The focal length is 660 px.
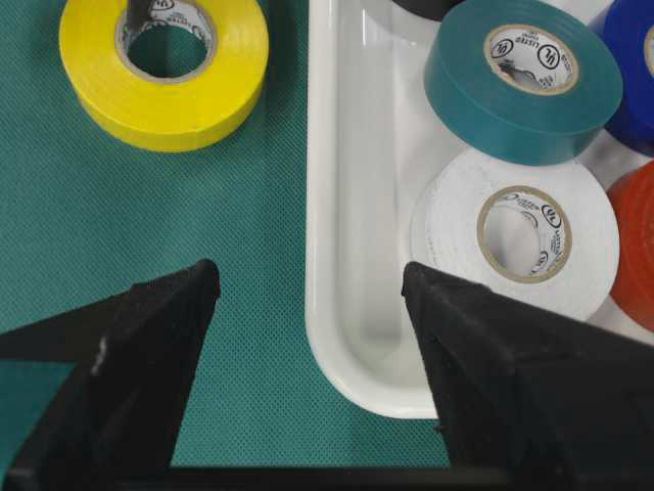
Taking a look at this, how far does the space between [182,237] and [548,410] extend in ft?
0.61

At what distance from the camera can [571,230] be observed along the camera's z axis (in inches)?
9.83

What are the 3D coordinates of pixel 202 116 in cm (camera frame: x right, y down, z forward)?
(-4.3, -5.0, 23.9)

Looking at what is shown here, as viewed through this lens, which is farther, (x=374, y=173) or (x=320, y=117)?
(x=374, y=173)

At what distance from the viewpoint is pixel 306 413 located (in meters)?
0.24

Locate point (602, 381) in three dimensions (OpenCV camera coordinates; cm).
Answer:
(3.5, 1.6, 8.3)

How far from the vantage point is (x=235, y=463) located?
22.9 cm

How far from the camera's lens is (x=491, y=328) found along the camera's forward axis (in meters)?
0.10

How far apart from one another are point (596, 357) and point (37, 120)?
0.726 feet

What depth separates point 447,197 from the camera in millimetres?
242

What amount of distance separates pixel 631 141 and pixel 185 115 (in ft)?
0.61

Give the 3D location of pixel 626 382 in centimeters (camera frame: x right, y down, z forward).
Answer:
(3.8, 1.6, 8.3)

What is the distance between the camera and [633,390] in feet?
0.27

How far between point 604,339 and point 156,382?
0.08 meters

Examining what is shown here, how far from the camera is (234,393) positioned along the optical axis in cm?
23.5

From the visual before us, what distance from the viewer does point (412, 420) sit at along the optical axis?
0.24 metres

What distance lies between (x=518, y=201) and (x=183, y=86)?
0.439 feet

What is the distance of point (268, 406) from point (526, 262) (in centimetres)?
11.5

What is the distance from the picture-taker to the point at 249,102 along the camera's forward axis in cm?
24.7

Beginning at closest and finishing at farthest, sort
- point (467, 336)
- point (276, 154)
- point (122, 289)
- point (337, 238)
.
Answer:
point (467, 336)
point (337, 238)
point (122, 289)
point (276, 154)

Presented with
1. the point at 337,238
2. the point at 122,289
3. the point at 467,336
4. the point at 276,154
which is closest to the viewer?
the point at 467,336

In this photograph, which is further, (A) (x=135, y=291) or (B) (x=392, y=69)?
(B) (x=392, y=69)

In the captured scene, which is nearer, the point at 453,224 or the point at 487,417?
the point at 487,417
